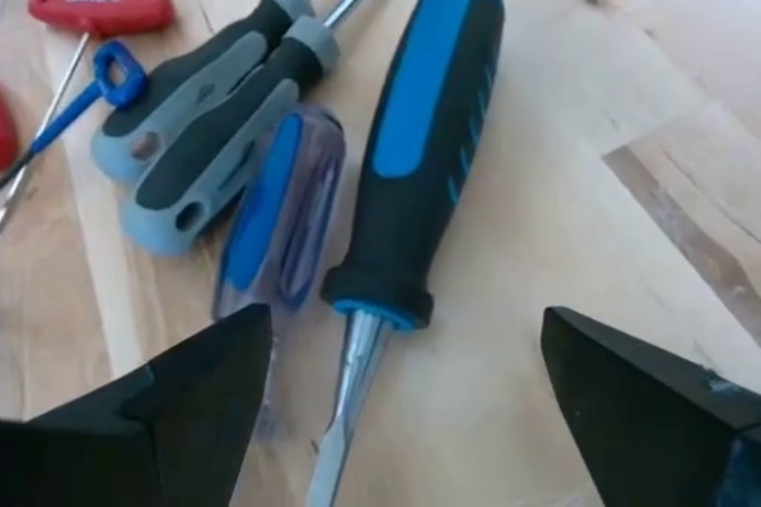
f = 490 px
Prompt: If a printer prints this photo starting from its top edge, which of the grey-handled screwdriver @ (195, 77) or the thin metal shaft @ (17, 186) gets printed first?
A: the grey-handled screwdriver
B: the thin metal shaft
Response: A

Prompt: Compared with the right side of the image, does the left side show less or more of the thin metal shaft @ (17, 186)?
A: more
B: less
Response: A

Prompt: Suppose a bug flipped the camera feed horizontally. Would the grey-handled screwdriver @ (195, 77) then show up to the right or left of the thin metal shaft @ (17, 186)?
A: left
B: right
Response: A

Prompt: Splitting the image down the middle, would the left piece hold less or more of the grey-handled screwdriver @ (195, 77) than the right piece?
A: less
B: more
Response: B

